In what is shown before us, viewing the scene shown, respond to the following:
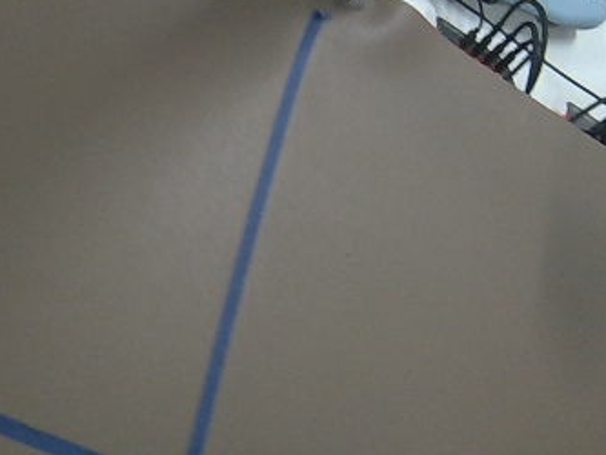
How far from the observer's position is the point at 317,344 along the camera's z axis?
21.89 inches

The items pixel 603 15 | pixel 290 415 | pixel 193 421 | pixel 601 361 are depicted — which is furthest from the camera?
pixel 603 15

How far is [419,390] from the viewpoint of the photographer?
1.943 ft

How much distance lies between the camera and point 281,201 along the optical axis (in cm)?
56.8

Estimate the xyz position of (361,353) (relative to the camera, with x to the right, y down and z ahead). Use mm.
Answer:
(38, 84, 573)

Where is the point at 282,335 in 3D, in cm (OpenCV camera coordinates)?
(-1.3, 6.9, 54.3)

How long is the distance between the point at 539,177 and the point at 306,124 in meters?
0.223

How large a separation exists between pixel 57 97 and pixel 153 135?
65mm

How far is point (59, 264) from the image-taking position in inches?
18.66

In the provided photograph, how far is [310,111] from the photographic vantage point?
601 millimetres

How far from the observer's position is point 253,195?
0.558 m

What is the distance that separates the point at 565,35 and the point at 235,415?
2.078 ft

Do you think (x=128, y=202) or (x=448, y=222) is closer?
(x=128, y=202)

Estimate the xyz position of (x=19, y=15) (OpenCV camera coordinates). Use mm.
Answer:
(-173, -130, 498)

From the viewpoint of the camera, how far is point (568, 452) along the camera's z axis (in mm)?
653

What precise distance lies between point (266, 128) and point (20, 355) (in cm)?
22.8

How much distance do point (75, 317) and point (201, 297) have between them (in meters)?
0.082

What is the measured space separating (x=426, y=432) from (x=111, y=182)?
27.1cm

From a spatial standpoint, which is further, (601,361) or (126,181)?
(601,361)

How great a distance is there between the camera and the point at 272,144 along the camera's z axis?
1.891 ft

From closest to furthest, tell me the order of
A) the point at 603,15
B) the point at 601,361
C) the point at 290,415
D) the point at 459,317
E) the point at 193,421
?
the point at 193,421, the point at 290,415, the point at 459,317, the point at 601,361, the point at 603,15

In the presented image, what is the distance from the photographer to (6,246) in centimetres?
46.0
